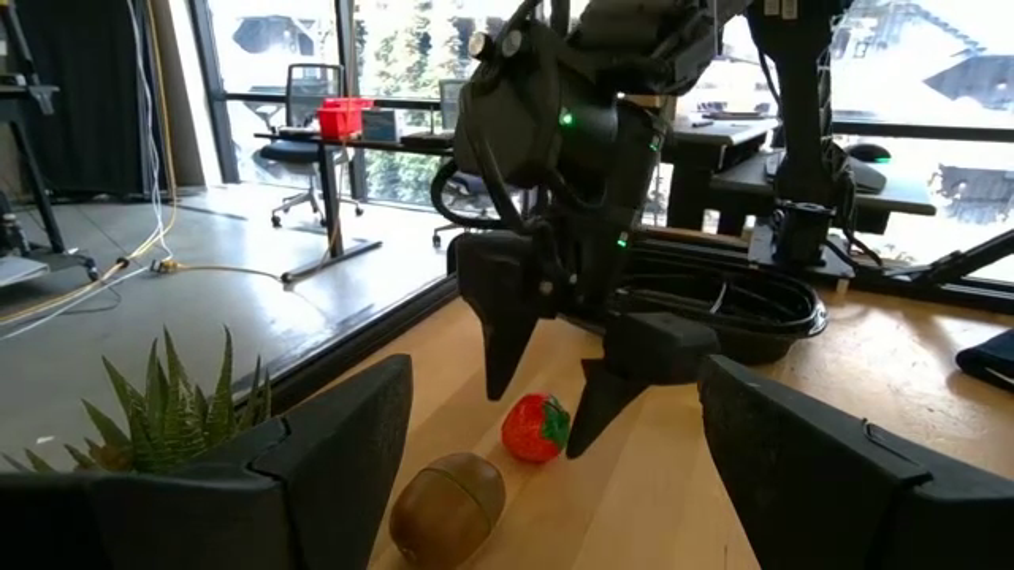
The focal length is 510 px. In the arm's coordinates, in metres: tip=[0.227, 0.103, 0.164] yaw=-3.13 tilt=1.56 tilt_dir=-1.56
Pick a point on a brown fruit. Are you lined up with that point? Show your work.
Brown fruit: at (449, 505)
Spot straight below the gripper: below the picture
Gap right in the picture ≈ -0.037 m
Gap up in the picture ≈ 0.103 m
Picture right, in the arm's axes = (cos(yaw), sin(yaw)) = (cos(-3.13), sin(-3.13)) = (-1.000, -0.012)
Picture up, in the arm's axes = (-sin(yaw), cos(yaw)) = (0.012, -1.000)
Move = gap right · picture right + gap up · picture up = -0.037 · (-1.000, -0.012) + 0.103 · (0.012, -1.000) = (0.038, -0.103) m
Target = tip + move = (0.227, 0.103) + (0.038, -0.103) = (0.265, 0.000) m
Length of the move = √(0.038² + (-0.103)²) = 0.110 m
Lined up (within 0.02 m)? 0.110 ≥ 0.02, so no
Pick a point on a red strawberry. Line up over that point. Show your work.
Red strawberry: at (536, 425)
Spot straight below the gripper: below the picture
Gap right in the picture ≈ 0.009 m
Gap up in the picture ≈ 0.183 m
Picture right, in the arm's axes = (cos(yaw), sin(yaw)) = (cos(-3.13), sin(-3.13)) = (-1.000, -0.012)
Picture up, in the arm's axes = (-sin(yaw), cos(yaw)) = (0.012, -1.000)
Move = gap right · picture right + gap up · picture up = 0.009 · (-1.000, -0.012) + 0.183 · (0.012, -1.000) = (-0.007, -0.183) m
Target = tip + move = (0.227, 0.103) + (-0.007, -0.183) = (0.220, -0.080) m
Length of the move = √((-0.007)² + (-0.183)²) = 0.183 m
Already lined up (within 0.02 m)? 0.183 ≥ 0.02, so no
